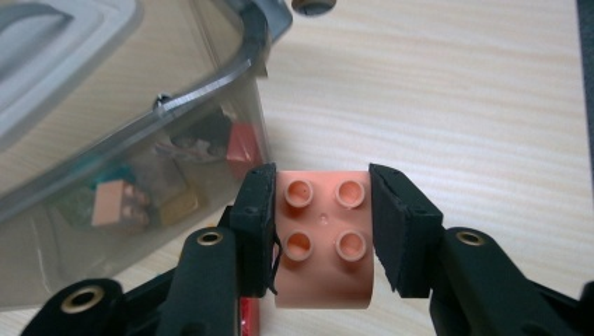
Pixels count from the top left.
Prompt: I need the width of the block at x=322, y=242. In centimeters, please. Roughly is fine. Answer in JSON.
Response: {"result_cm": 3}

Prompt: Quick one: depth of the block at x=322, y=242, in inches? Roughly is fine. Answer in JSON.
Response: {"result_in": 4}

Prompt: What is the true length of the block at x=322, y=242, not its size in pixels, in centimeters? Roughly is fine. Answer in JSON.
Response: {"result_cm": 4}

